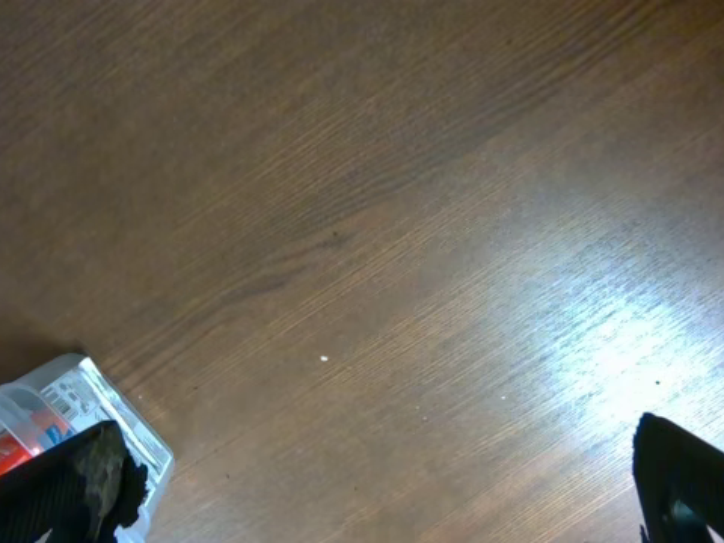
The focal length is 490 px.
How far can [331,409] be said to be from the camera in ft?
1.16

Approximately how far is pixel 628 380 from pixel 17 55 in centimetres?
46.9

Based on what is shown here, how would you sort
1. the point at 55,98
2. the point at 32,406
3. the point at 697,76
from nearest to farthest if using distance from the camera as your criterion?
1. the point at 32,406
2. the point at 55,98
3. the point at 697,76

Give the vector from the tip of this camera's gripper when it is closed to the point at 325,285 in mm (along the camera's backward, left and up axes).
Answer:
(-242, 25, 25)

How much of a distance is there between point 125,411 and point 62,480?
29.4cm

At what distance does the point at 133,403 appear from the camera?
1.131 feet

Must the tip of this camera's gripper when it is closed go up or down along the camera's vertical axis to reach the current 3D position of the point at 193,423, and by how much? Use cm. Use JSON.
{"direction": "down", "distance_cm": 7.4}

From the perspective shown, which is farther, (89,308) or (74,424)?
(89,308)

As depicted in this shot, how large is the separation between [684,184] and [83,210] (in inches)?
16.04

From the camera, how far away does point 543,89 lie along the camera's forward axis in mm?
320

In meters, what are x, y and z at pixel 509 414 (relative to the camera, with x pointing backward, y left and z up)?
(-0.364, -0.110, -0.106)

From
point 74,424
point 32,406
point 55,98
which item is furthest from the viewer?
point 55,98

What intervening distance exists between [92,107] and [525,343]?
1.085 feet

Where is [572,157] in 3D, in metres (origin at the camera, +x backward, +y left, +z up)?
(-0.330, -0.143, 0.077)

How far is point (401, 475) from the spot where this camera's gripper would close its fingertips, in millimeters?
301

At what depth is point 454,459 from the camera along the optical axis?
0.37 metres

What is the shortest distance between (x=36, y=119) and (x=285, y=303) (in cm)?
19.5

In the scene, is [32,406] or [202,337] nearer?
[32,406]

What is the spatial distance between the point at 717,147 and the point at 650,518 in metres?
0.34

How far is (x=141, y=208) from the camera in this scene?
320 mm

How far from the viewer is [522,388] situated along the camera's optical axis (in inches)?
14.21

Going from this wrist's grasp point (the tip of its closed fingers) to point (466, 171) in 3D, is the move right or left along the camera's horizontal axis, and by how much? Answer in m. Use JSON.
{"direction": "right", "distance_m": 0.070}

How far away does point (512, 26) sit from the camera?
312 millimetres

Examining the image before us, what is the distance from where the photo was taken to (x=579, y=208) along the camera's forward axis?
33.7 centimetres

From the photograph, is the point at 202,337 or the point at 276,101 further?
the point at 202,337

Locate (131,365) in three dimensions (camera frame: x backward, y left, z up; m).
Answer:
(-0.340, 0.160, -0.066)

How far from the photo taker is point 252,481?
0.36 meters
